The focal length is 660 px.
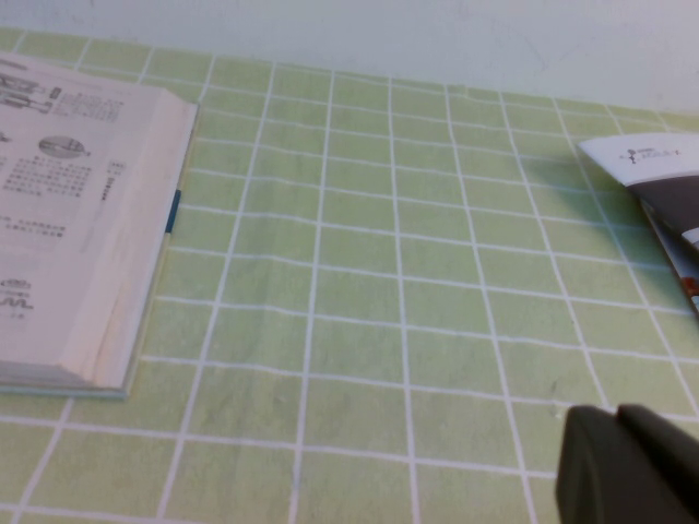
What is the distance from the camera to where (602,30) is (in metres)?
0.549

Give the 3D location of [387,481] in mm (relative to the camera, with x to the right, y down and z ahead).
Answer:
(17, 90, 291)

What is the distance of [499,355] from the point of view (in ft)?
1.171

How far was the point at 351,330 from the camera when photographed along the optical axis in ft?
1.158

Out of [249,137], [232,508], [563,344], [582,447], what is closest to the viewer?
[582,447]

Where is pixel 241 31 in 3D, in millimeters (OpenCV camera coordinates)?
(-85, -197, 537)

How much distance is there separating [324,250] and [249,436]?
13.6cm

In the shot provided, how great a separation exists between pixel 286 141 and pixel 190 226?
12.0 cm

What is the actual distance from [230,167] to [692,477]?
0.388m

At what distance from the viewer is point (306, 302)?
0.362m

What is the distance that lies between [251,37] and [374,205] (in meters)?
0.204

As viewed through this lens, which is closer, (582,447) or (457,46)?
(582,447)

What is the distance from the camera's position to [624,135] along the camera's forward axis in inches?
20.19

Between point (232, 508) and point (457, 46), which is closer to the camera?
point (232, 508)

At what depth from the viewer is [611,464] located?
0.310 ft

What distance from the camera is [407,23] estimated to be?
1.770 feet

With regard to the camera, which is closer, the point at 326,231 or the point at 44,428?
the point at 44,428

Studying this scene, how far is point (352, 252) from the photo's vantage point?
39.9 centimetres

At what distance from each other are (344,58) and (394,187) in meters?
0.162

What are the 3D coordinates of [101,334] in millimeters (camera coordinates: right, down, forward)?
(-114, 27, 309)

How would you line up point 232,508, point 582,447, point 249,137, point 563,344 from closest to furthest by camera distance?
1. point 582,447
2. point 232,508
3. point 563,344
4. point 249,137

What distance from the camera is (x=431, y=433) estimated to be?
31.3cm

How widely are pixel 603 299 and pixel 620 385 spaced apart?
67 millimetres
